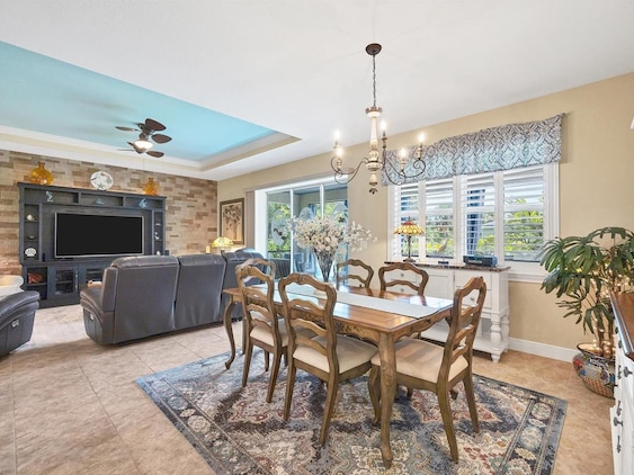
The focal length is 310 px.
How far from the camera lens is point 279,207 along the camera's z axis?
6760mm

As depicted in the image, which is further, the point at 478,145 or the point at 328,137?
the point at 328,137

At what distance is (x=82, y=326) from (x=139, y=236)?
2.64m

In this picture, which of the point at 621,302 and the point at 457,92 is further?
the point at 457,92

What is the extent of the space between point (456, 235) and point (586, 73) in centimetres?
185

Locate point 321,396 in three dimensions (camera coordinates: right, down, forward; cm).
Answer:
(3, 121, 237)

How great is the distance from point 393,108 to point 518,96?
1.23 metres

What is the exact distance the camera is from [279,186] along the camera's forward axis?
6198mm

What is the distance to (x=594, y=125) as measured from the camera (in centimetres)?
287

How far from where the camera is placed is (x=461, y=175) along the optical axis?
3.61 m

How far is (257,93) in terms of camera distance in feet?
10.5

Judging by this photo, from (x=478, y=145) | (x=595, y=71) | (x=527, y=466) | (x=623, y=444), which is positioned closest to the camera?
(x=623, y=444)

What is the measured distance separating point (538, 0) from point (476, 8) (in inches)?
14.0

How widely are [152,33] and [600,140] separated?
3843 millimetres

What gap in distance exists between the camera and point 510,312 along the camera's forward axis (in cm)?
335

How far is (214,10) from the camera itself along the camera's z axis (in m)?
2.03

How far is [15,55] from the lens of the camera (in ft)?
9.59

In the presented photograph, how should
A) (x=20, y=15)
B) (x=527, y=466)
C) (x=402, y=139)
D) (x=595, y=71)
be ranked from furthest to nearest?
(x=402, y=139), (x=595, y=71), (x=20, y=15), (x=527, y=466)

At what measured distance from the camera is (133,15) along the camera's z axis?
2075 millimetres

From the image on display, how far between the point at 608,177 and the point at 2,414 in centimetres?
513

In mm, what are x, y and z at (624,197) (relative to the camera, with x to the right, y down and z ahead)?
(2692, -350, 2725)

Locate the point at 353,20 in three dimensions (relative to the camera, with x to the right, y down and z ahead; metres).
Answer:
(0.24, -1.46, 2.12)
